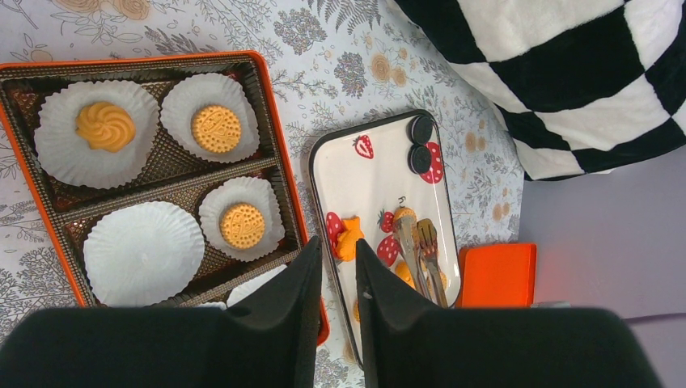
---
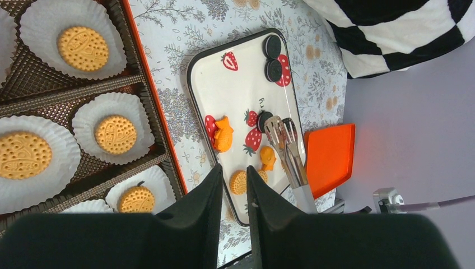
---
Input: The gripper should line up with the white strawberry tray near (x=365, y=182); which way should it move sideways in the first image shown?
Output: right
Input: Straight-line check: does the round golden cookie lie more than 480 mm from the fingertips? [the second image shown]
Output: No
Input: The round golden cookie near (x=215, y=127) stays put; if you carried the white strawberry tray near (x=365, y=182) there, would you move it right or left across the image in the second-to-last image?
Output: left
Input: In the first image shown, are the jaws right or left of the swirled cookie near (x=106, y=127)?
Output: right
